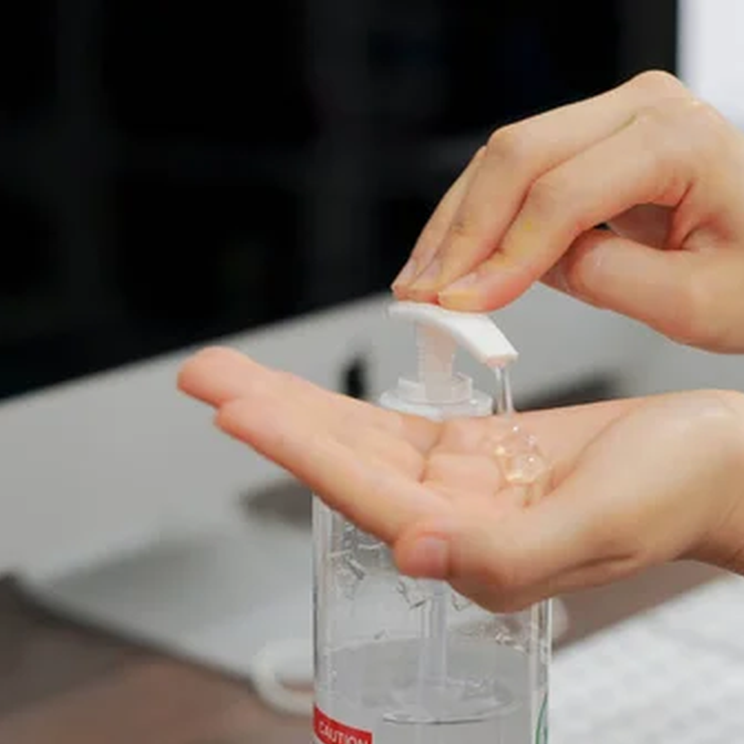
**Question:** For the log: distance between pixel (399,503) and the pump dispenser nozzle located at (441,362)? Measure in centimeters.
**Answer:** approx 8.7 cm

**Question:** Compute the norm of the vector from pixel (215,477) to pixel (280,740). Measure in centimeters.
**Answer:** Looks like 16.5 cm.

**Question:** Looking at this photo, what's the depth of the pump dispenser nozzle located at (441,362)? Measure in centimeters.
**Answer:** It's about 83.5 cm away.

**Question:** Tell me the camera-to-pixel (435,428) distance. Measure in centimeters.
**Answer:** Approximately 82.9 cm.

